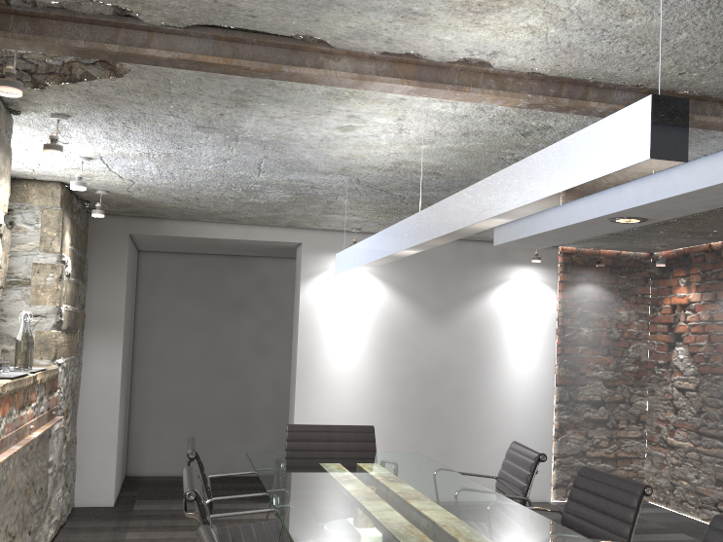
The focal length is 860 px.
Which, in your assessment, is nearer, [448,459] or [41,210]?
[41,210]

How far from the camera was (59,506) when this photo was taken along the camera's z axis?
17.9 ft

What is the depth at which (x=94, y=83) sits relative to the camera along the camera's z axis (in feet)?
10.1

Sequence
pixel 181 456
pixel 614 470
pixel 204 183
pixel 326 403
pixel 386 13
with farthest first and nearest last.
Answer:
pixel 181 456 → pixel 326 403 → pixel 614 470 → pixel 204 183 → pixel 386 13

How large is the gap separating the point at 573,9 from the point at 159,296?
20.6 feet

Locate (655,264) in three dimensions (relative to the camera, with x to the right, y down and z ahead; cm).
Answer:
(198, -5, 570)

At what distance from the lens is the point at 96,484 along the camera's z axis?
6.39 metres

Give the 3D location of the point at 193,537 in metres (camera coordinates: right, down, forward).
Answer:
(-1.07, 1.69, 5.50)

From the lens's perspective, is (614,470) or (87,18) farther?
(614,470)

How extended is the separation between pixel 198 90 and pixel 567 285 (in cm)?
461

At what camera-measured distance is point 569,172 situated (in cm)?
177

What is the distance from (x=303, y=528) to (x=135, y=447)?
18.0 ft

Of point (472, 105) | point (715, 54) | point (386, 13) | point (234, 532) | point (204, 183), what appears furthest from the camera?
point (204, 183)

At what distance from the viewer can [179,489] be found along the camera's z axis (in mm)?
7161

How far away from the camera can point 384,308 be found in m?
6.91

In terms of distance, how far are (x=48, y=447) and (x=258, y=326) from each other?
10.6 ft

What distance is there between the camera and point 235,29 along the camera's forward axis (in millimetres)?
2555

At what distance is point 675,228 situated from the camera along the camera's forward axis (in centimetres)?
548

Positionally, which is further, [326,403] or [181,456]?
[181,456]

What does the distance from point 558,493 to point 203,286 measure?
363 cm

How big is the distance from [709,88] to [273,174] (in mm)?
2463

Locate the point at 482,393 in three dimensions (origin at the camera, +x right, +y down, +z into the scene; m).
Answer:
(0.99, 1.01, 7.03)

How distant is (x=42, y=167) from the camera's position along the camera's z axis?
477 centimetres
